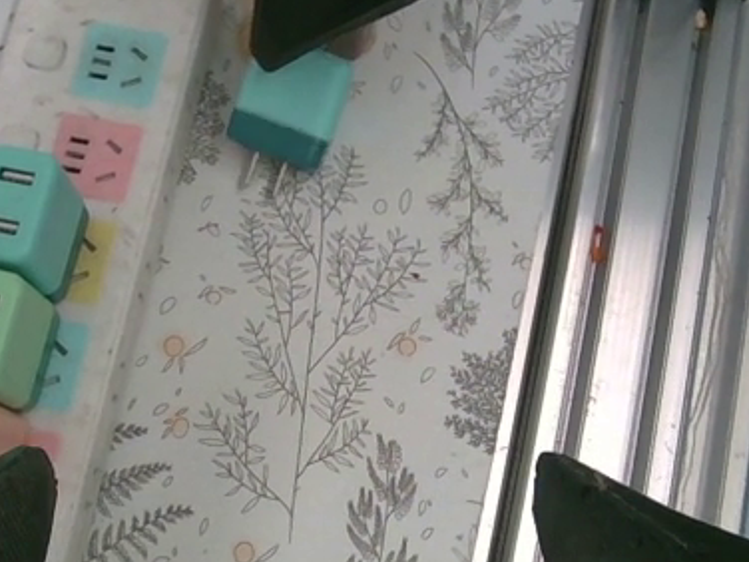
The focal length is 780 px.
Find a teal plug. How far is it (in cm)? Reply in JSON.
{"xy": [291, 110], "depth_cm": 31.4}
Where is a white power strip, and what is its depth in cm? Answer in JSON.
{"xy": [88, 184], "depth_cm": 30.7}
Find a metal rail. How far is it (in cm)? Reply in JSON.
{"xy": [652, 289], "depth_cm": 33.3}
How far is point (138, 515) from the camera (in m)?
0.312
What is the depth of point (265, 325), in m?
0.328
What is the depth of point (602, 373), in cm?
32.5
